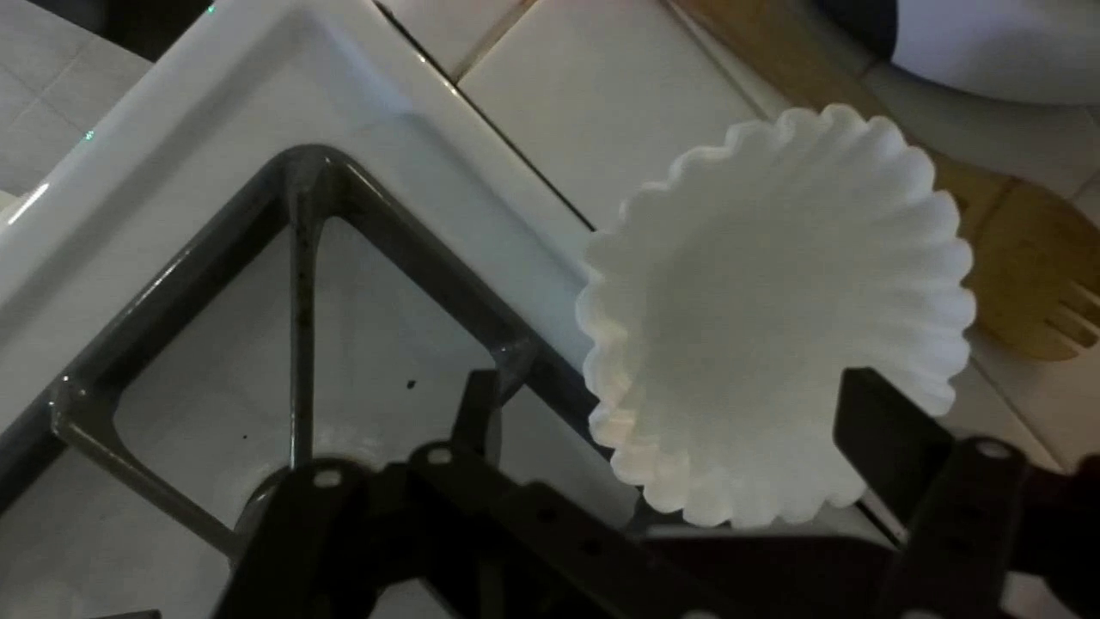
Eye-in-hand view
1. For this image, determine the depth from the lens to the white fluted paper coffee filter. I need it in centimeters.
The z-distance from the camera to the white fluted paper coffee filter is 27.1 cm.
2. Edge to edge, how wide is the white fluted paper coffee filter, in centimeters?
The estimated width of the white fluted paper coffee filter is 13.8 cm.
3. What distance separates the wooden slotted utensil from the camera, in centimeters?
Looking through the camera, the wooden slotted utensil is about 28.2 cm away.
